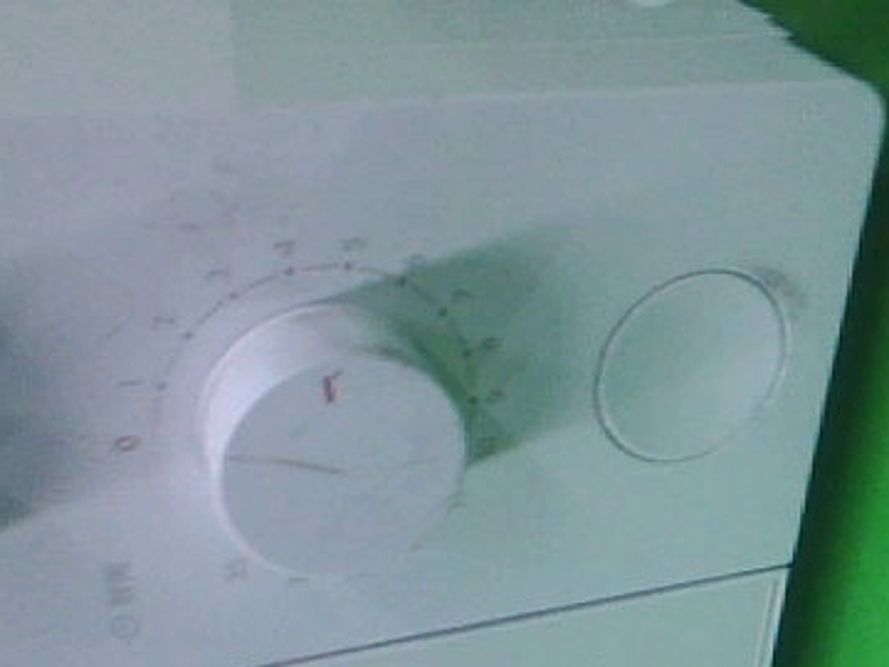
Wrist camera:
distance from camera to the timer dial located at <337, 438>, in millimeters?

About 172 mm.

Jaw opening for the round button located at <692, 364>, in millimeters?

The round button located at <692, 364>: about 35 mm.

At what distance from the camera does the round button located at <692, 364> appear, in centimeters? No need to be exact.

I'd say 20 cm.

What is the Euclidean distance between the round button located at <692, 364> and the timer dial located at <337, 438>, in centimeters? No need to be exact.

Estimated: 6 cm.

